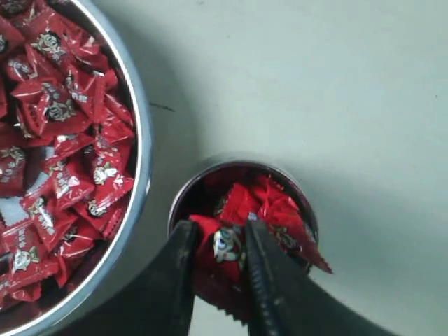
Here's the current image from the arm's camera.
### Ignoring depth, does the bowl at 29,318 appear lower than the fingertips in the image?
yes

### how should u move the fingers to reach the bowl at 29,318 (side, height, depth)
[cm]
11 left / 8 down / 5 forward

